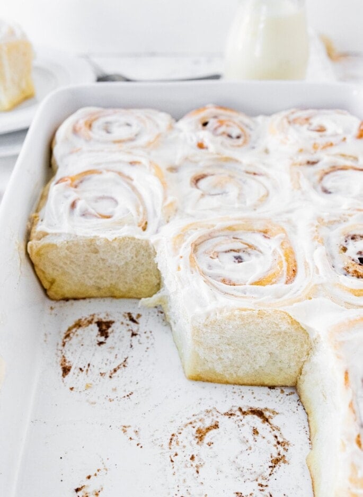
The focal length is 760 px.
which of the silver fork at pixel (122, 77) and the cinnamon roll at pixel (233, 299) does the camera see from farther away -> silver fork
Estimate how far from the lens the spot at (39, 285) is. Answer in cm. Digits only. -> 52.5
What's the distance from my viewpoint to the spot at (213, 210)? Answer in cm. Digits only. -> 51.6
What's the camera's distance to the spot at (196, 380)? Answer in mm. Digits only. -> 493
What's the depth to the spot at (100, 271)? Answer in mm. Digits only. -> 521
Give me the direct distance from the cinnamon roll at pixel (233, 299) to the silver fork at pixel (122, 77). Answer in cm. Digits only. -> 32.0
